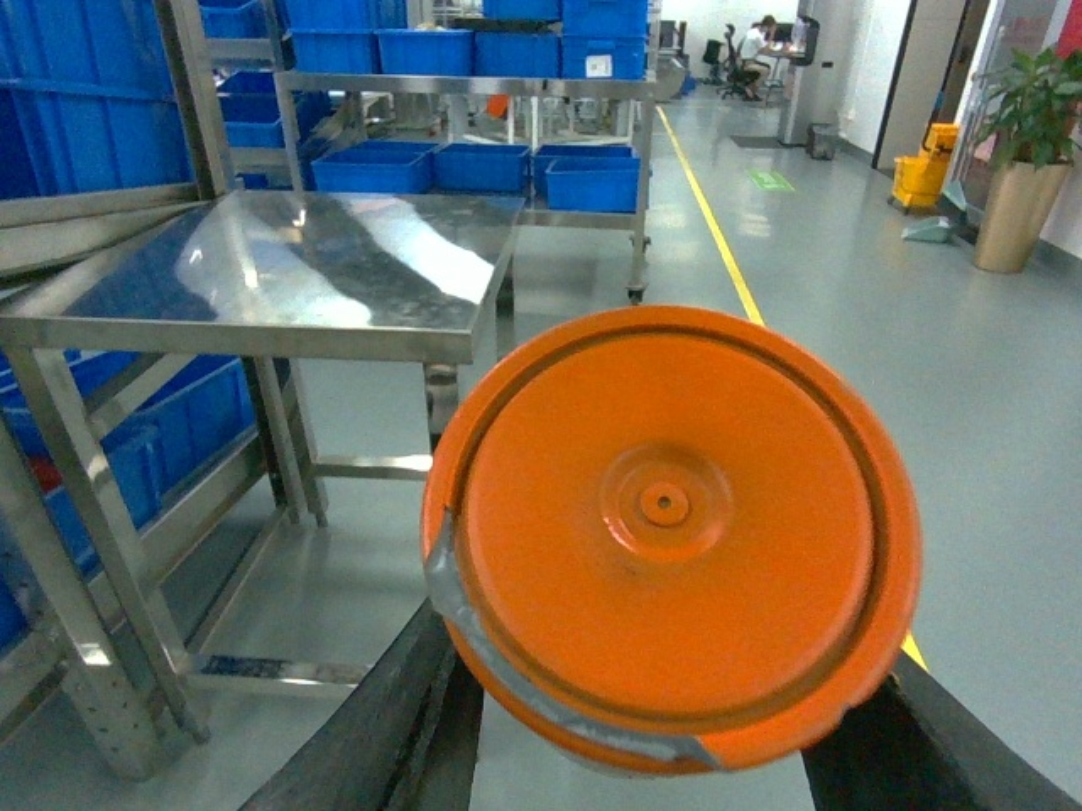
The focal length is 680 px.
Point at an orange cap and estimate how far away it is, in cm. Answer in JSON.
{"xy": [685, 541], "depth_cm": 6.8}
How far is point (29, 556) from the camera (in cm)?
82.0
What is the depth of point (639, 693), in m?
0.063
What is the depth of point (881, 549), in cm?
6.5
